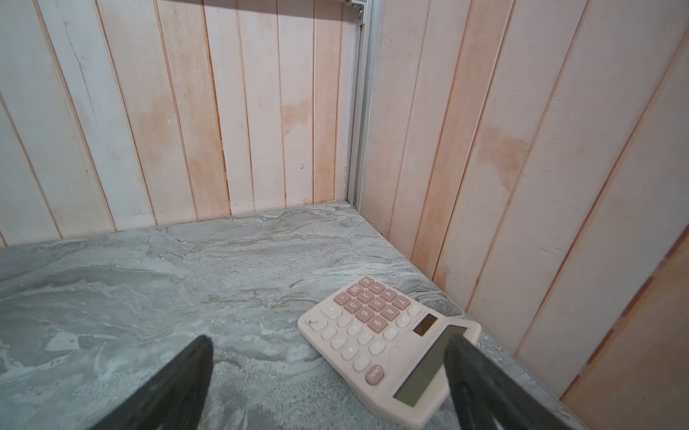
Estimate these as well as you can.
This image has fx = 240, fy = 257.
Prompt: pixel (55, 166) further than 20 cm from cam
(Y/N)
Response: Y

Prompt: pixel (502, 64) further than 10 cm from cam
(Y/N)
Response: Y

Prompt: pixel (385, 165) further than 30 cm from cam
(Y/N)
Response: Y

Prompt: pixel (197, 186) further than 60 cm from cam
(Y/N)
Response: N

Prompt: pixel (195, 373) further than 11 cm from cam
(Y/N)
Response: N

